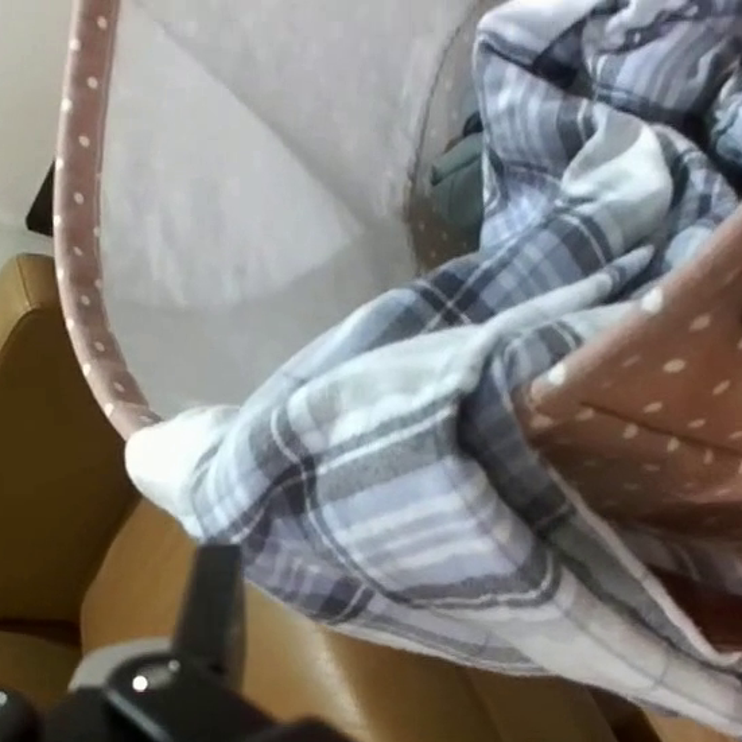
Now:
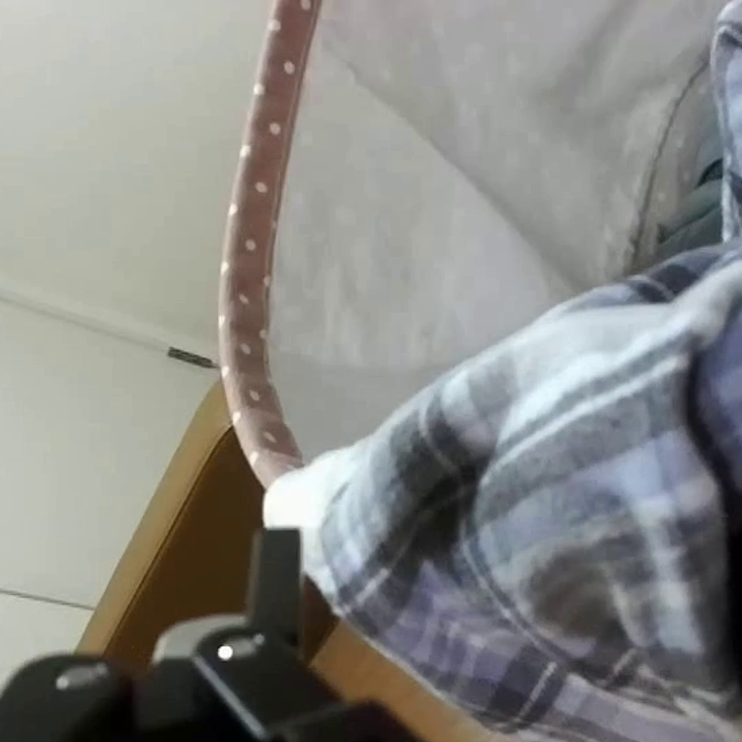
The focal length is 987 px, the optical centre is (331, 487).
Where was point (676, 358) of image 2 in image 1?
[450, 408]
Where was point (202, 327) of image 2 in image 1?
out of view
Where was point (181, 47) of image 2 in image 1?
out of view
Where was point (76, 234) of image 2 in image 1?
out of view
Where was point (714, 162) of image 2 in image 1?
[477, 109]
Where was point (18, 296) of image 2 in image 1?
out of view
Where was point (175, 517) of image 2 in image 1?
out of view
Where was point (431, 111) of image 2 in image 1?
[233, 61]
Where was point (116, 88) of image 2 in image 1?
out of view
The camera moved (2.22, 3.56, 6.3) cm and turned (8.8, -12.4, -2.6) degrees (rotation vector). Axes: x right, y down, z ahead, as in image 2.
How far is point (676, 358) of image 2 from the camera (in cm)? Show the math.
In image 1: (450, 408)
Lens distortion: small
Without the rotation = (450, 408) rotated by (-8.8, 12.4, 2.6) degrees = (677, 571)
Shift in y = 571 − 358 = 213 px
Pixels from centre = 571 − 487 = 84 px
Depth = (focal length × move down − pixels from centre × move ahead) ÷ shift = (987 × 3.56 − 84 × 6.3) ÷ 213 = (3513.72 − 529.2) ÷ 213 = 2984.52 ÷ 213 = 14.0 cm
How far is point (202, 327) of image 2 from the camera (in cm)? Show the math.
In image 1: out of view, so can't triangulate
Depth ≈ 265.9 cm
